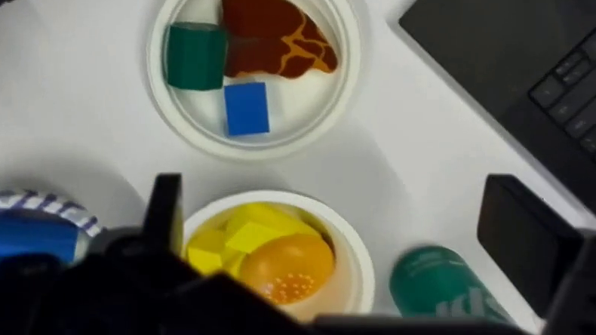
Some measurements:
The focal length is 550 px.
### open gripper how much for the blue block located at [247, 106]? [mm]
30 millimeters

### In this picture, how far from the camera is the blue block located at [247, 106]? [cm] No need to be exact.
40 centimeters

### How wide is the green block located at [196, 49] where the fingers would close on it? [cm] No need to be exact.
4 centimeters

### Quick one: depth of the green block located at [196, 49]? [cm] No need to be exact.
38 centimeters

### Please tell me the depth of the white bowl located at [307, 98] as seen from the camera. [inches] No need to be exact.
17 inches

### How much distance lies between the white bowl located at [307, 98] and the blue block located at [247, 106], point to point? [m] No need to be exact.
0.05 meters

